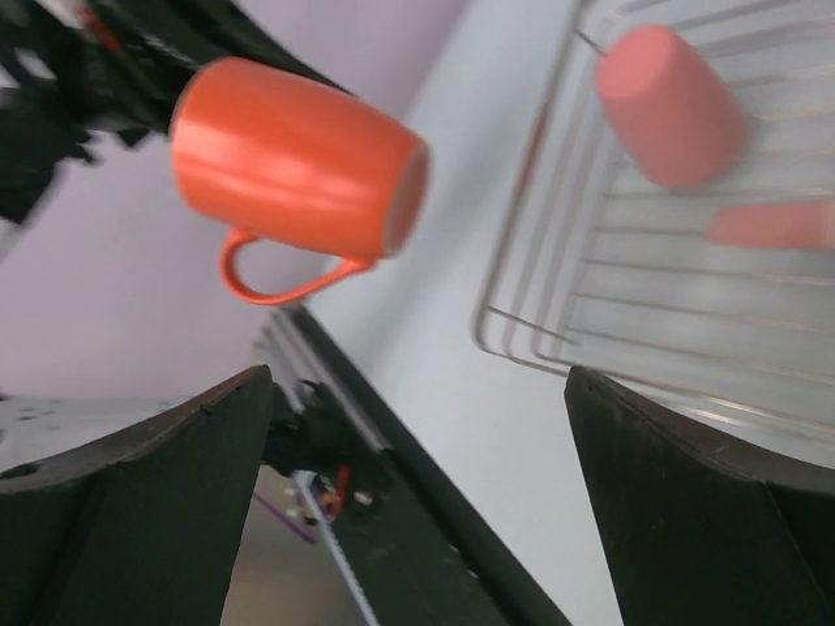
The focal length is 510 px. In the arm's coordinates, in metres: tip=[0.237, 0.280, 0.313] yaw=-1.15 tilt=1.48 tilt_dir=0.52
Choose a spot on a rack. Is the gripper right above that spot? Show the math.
Rack: pixel (532, 342)
Spot straight below the gripper: (746, 506)
Gap right in the image ≈ -0.130 m
Gap up in the image ≈ 0.161 m
Image right, in the arm's axes = (cos(yaw), sin(yaw)) = (cos(-1.15), sin(-1.15)) = (0.408, -0.913)
Image up, in the arm's axes = (-sin(yaw), cos(yaw)) = (0.913, 0.408)
Move = gap right × image right + gap up × image up = -0.130 × (0.408, -0.913) + 0.161 × (0.913, 0.408) = (0.094, 0.184) m
Goal = tip + move = (0.237, 0.280) + (0.094, 0.184) = (0.331, 0.464) m
Length of the move = √(0.094² + 0.184²) = 0.207 m
Lined up (within 0.02 m)? 0.207 ≥ 0.02, so no
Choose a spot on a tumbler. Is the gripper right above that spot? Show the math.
Tumbler: pixel (673, 104)
Spot straight below the gripper: (746, 506)
Gap right in the image ≈ 0.063 m, ignoring height (the point only appears left of the landing spot because of the viewpoint)
Gap up in the image ≈ 0.216 m
Image right, in the arm's axes = (cos(yaw), sin(yaw)) = (cos(-1.15), sin(-1.15)) = (0.408, -0.913)
Image up, in the arm's axes = (-sin(yaw), cos(yaw)) = (0.913, 0.408)
Move = gap right × image right + gap up × image up = 0.063 × (0.408, -0.913) + 0.216 × (0.913, 0.408) = (0.223, 0.031) m
Goal = tip + move = (0.237, 0.280) + (0.223, 0.031) = (0.460, 0.311) m
Length of the move = √(0.223² + 0.031²) = 0.225 m
Lined up (within 0.02 m)? 0.225 ≥ 0.02, so no
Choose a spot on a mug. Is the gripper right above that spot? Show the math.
Mug: pixel (295, 163)
Spot straight below the gripper: (746, 506)
Gap right in the image ≈ -0.049 m
Gap up in the image ≈ 0.106 m
Image right, in the arm's axes = (cos(yaw), sin(yaw)) = (cos(-1.15), sin(-1.15)) = (0.408, -0.913)
Image up, in the arm's axes = (-sin(yaw), cos(yaw)) = (0.913, 0.408)
Move = gap right × image right + gap up × image up = -0.049 × (0.408, -0.913) + 0.106 × (0.913, 0.408) = (0.077, 0.088) m
Goal = tip + move = (0.237, 0.280) + (0.077, 0.088) = (0.314, 0.368) m
Length of the move = √(0.077² + 0.088²) = 0.117 m
Lined up (within 0.02 m)? 0.117 ≥ 0.02, so no
